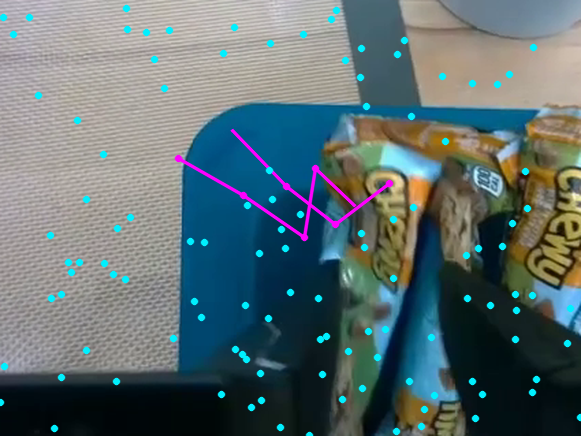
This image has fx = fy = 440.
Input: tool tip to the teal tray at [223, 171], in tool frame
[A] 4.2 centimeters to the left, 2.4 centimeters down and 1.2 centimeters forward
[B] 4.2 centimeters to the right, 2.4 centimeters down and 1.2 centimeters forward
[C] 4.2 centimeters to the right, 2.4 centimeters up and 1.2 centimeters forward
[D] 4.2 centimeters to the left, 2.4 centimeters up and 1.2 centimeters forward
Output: D
